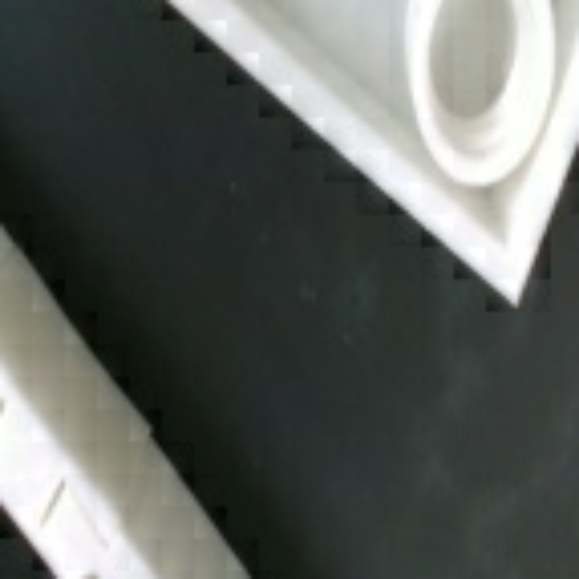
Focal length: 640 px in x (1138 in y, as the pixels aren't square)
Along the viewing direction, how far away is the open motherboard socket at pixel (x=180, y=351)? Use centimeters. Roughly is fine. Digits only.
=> No open motherboard socket in view.
10 centimeters — is the surface at (x=87, y=451) closer than that to the camera?
=> No.
Where in the image can you see the round socket?
=> (x=479, y=50)
The white strip at pixel (x=34, y=366) — depth? Use centimeters. Roughly is fine. Digits only.
=> 19
